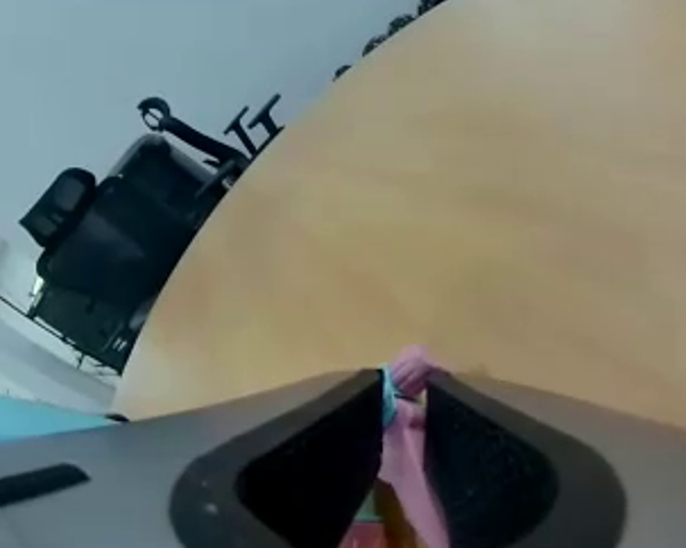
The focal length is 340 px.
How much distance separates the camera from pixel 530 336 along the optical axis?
0.121 m

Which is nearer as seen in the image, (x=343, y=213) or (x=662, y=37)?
(x=662, y=37)

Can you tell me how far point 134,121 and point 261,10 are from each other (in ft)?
3.906

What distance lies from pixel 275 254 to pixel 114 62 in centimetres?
250.4

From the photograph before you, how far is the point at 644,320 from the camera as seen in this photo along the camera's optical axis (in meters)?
0.091

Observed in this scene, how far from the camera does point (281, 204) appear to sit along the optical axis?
0.395 metres

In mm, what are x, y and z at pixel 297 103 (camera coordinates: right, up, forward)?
(-381, 1290, 2407)

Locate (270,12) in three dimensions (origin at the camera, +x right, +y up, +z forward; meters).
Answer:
(-0.601, 1.855, 2.034)

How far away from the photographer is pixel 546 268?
129mm

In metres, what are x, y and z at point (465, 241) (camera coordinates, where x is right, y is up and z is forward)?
(0.064, 0.016, 0.170)

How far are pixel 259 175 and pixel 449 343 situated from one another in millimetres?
509

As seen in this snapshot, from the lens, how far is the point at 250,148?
2182 mm

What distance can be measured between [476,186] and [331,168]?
0.669 feet

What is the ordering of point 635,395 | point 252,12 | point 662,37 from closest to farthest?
point 635,395 < point 662,37 < point 252,12

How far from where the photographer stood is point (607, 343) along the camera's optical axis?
3.86 inches

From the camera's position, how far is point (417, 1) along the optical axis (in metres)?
2.297

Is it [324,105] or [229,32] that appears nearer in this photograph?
[324,105]

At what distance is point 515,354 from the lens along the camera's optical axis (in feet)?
0.401

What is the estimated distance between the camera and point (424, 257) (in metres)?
0.186

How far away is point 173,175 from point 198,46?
1014 mm

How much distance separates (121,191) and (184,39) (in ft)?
4.546

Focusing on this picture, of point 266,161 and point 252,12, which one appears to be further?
point 252,12

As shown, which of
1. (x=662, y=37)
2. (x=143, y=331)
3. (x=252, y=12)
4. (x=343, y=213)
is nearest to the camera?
(x=662, y=37)
